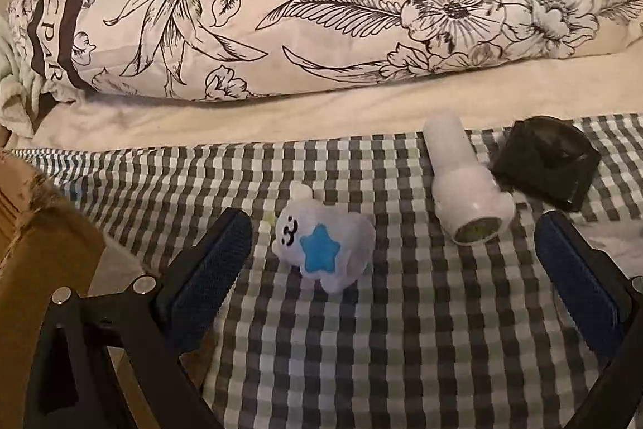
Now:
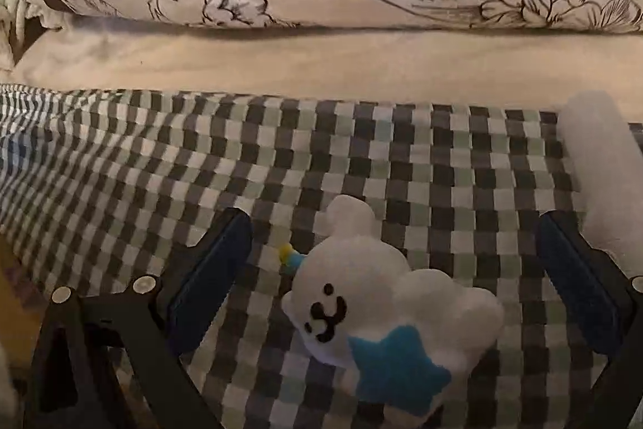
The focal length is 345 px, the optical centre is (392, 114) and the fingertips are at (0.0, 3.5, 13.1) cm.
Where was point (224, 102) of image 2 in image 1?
[228, 148]
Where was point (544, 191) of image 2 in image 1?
[416, 177]
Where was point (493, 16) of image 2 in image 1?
[389, 74]
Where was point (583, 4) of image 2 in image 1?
[451, 55]
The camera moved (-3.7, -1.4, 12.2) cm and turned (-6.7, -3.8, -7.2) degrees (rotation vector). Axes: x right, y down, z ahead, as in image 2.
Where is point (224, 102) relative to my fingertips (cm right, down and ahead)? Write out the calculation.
In image 1: (228, 148)
Lens distortion: too large to triangulate
Depth ≈ 17.4 cm
Right of the camera ≈ -9.3 cm
Down from the camera ≈ -0.7 cm
From the fingertips = (right, down, depth) - fingertips = (-9.3, -0.7, 17.4) - (0.0, 3.5, 13.1) = (-9.3, -4.2, 4.3) cm
Between the fingers? no
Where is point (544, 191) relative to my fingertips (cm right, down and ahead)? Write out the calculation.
In image 1: (416, 177)
Lens distortion: too large to triangulate
Depth ≈ 14.2 cm
Right of the camera ≈ 6.9 cm
Down from the camera ≈ 3.5 cm
From the fingertips = (right, down, depth) - fingertips = (6.9, 3.5, 14.2) - (0.0, 3.5, 13.1) = (6.9, 0.0, 1.1) cm
Between the fingers? no
